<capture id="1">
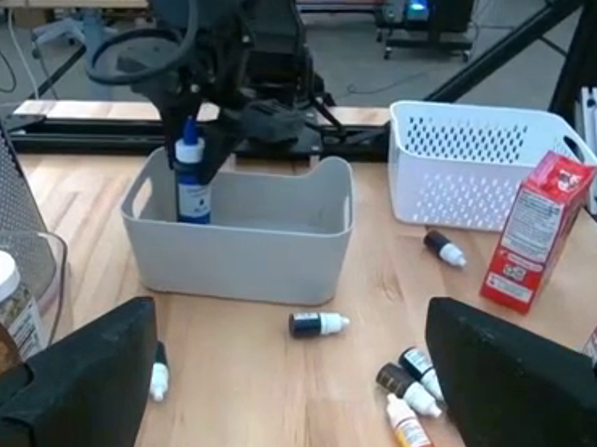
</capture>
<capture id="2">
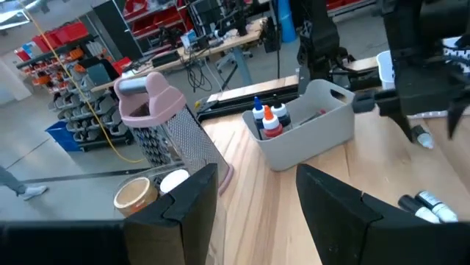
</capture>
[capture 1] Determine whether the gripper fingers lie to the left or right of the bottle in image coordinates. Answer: right
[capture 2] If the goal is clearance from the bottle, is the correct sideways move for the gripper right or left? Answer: left
